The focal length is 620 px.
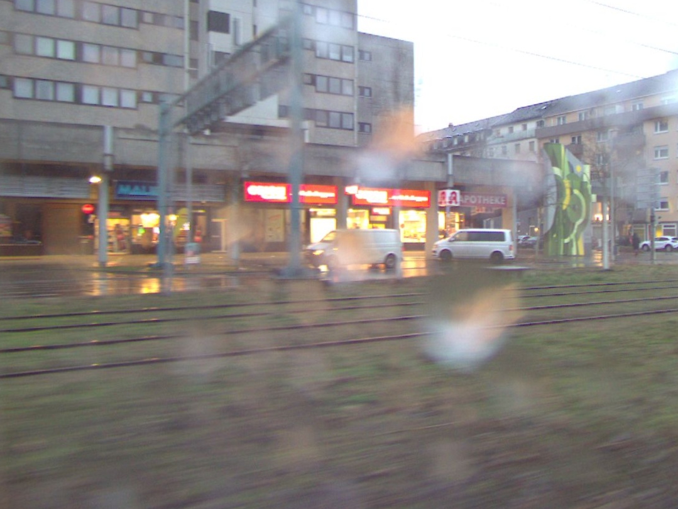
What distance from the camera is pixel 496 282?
15750mm

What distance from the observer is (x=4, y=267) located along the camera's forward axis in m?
27.4

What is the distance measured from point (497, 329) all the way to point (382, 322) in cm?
169

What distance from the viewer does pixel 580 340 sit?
7585 millimetres

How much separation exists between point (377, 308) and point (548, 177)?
3949cm

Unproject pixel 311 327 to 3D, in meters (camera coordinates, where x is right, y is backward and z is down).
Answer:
(-0.37, -8.69, 0.97)

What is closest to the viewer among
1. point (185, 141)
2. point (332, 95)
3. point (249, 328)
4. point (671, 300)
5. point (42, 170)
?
point (249, 328)

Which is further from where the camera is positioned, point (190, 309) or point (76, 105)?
point (76, 105)

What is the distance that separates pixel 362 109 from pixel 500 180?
20.0 meters

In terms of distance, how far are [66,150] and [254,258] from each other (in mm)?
10405

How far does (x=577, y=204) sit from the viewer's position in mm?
47903

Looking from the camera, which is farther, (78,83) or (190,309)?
(78,83)

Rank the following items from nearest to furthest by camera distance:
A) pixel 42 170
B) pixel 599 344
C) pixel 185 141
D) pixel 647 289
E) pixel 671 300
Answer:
pixel 599 344
pixel 671 300
pixel 647 289
pixel 185 141
pixel 42 170

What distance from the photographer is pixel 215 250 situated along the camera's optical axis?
38252 millimetres

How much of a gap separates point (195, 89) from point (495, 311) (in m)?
17.2

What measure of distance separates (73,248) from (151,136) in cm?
967

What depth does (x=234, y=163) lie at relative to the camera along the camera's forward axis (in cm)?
2937

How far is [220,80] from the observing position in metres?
21.1

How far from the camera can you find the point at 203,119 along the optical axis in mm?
22893

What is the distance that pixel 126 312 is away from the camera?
10.3 meters

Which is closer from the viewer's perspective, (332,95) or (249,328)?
(249,328)

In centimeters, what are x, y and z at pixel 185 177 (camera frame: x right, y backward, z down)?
(-863, -3487, -414)

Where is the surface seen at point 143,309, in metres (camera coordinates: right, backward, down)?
(-3.21, -10.37, 0.87)
